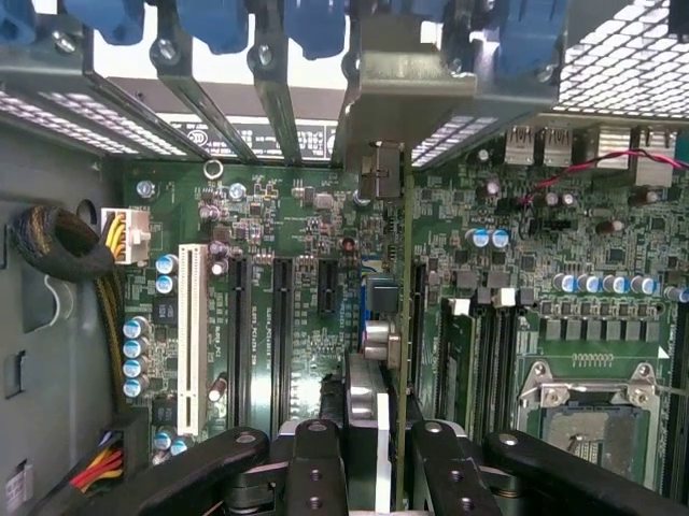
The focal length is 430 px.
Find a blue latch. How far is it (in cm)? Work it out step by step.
Pixel: (312, 20)
Edge pixels: (285, 30), (345, 30)
Size in the image = 345 − 285 = 60 px
True size ≈ 1.1 cm
Distance = focal length × true size / size in the image = 430 × 1.1 / 60 = 7.9 cm
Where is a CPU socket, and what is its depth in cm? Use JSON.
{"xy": [588, 398], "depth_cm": 21.4}
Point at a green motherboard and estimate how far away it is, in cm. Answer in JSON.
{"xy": [290, 215], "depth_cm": 20.0}
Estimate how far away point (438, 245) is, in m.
0.205
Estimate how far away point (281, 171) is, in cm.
19.8
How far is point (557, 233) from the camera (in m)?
0.208
